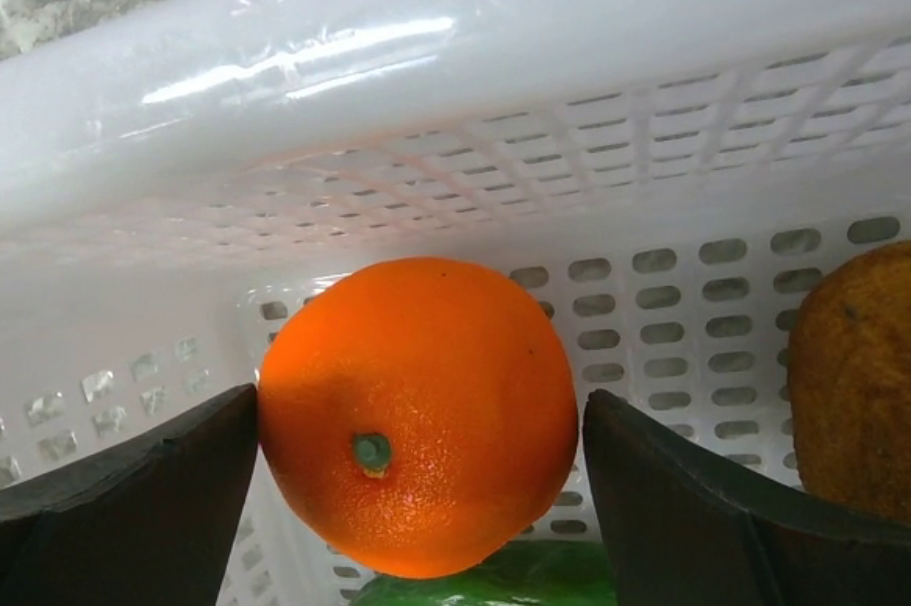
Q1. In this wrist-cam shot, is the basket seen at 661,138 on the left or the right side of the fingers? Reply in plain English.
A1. The answer is right.

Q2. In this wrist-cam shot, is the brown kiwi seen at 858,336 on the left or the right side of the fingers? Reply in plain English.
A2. The answer is right.

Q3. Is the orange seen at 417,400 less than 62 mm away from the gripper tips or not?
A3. Yes.

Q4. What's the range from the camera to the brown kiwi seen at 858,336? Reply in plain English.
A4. 111 mm from the camera.

